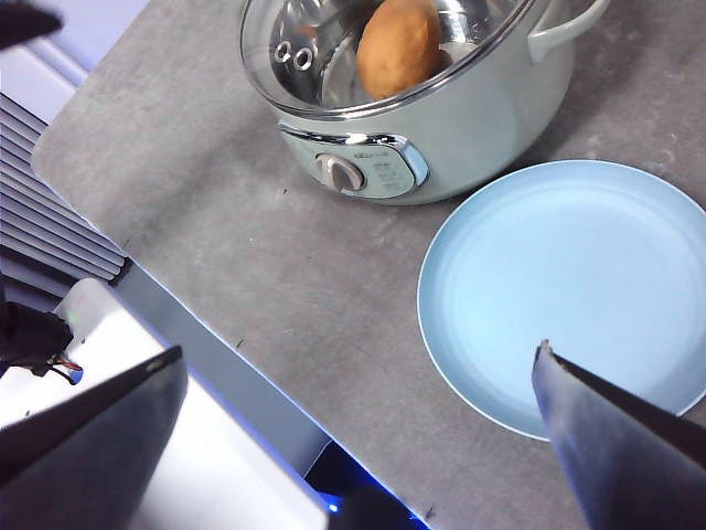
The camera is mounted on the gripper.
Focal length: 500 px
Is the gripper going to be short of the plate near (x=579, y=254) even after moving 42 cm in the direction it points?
no

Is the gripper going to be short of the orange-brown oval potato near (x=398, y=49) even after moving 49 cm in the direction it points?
no

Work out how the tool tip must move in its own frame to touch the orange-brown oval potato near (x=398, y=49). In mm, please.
right by 29; up by 87; forward by 301

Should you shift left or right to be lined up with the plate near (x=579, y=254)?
right

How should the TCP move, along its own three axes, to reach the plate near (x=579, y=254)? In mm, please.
right by 158; down by 52; forward by 224

